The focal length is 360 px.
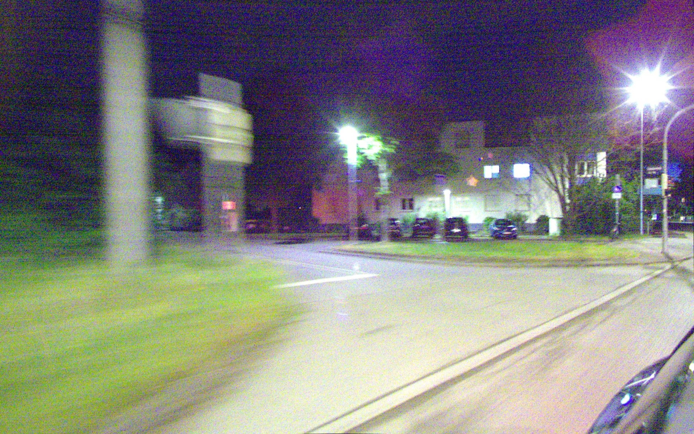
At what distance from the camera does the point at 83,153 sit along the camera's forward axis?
9.95 metres

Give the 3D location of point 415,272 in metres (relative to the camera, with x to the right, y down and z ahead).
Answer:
(2.26, 1.77, 11.15)

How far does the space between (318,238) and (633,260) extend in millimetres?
18899

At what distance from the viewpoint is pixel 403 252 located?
15.3 m

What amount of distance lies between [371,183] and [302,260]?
2464 cm

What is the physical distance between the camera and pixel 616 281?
8203mm

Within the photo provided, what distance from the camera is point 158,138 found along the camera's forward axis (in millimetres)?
12753

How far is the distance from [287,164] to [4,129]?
2024 centimetres

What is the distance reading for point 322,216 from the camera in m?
39.9

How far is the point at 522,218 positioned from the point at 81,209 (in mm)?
32905

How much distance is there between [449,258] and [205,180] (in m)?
45.9

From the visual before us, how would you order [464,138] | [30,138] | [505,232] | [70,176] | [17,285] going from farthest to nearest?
1. [464,138]
2. [505,232]
3. [70,176]
4. [30,138]
5. [17,285]

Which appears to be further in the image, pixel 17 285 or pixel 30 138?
pixel 30 138

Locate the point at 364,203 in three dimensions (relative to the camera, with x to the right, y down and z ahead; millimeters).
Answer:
(2373, -944, 38734)

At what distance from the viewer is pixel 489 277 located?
9468 mm

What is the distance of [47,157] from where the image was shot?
9.58m

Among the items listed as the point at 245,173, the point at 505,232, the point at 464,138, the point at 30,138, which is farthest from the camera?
the point at 464,138

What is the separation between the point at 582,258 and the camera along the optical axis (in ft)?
39.9

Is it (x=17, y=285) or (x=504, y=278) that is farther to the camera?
(x=504, y=278)

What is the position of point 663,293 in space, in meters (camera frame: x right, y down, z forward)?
(6.35, 1.53, 7.10)

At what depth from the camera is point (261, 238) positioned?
92.3 feet

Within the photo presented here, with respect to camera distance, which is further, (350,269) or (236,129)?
(350,269)

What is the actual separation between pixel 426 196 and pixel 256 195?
17.2 m
